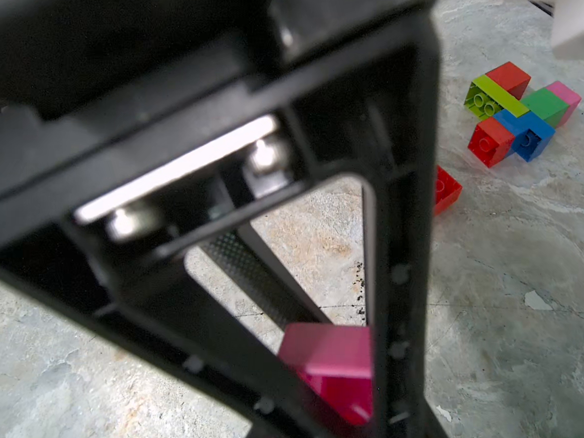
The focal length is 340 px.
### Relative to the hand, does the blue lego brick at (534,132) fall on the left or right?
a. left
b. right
b

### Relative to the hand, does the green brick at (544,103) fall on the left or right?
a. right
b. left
a

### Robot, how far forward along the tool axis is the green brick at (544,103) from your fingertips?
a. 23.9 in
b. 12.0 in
b

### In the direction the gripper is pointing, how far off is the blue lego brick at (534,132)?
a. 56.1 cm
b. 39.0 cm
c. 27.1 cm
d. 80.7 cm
c

